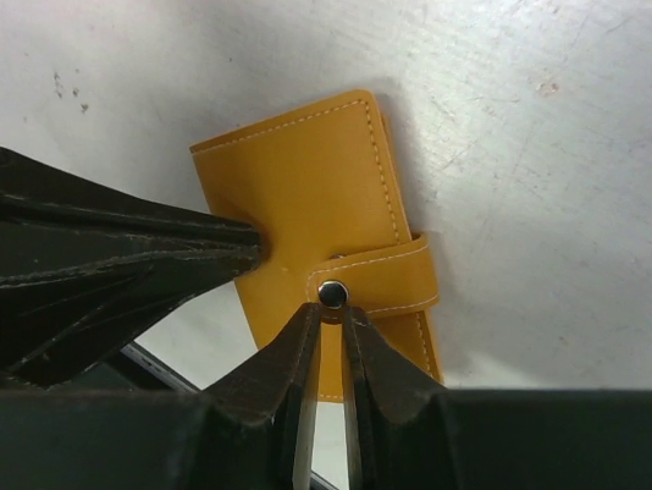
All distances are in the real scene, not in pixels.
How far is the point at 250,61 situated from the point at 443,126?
0.229 feet

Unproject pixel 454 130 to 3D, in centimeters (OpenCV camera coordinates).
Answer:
(3.8, -3.3, 14.0)

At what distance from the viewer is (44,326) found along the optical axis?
0.454 ft

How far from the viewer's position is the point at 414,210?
0.508 feet

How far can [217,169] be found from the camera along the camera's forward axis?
16.8 cm

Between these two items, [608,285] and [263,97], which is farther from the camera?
[263,97]

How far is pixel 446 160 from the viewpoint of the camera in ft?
0.472

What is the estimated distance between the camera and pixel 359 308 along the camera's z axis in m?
0.140

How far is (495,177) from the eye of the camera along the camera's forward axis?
0.455 ft

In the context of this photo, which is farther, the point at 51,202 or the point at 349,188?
the point at 349,188

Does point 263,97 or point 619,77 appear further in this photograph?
point 263,97

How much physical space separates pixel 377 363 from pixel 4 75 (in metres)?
0.235

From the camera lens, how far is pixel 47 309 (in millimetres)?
140

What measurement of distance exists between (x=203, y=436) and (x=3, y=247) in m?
0.098

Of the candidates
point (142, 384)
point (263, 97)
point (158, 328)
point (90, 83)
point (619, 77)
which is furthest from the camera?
point (142, 384)

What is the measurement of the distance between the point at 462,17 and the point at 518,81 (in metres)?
0.023

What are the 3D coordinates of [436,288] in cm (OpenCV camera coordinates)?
(3.5, 1.4, 14.9)

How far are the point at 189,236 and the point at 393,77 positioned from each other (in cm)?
7.8

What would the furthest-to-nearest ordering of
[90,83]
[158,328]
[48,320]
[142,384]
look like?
[142,384]
[158,328]
[90,83]
[48,320]

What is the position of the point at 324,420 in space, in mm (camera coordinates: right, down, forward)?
(-1, 78, 211)

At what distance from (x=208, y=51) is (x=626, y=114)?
133 millimetres

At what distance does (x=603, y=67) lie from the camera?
117 millimetres

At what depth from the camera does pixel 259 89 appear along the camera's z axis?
16.7cm
